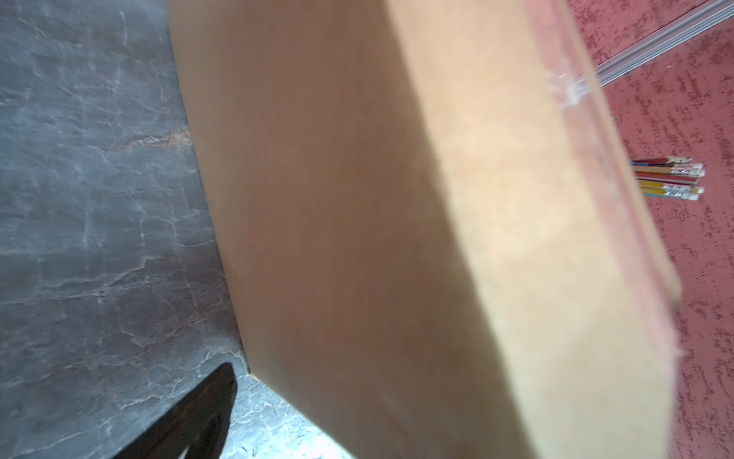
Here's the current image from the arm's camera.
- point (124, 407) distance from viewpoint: 4.8 inches
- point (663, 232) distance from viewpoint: 19.9 inches
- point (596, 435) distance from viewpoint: 2.0 inches
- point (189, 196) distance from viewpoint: 6.2 inches
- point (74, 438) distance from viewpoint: 4.4 inches
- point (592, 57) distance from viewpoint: 22.8 inches
